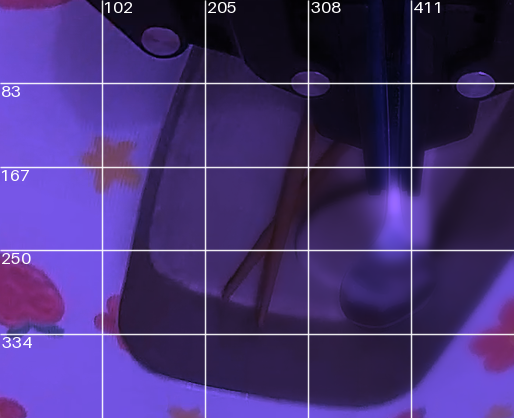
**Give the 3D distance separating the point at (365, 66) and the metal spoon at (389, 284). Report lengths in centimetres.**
7.5 cm.

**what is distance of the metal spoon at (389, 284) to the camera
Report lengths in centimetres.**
13.6 cm.

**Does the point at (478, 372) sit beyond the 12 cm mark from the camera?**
Yes.

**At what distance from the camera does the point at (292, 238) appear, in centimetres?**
20.4 cm.

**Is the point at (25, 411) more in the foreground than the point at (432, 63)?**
No.

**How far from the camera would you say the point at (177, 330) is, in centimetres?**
18.8 cm.

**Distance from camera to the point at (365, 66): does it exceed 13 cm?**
No.

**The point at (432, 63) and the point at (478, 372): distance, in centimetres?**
24.3 cm.

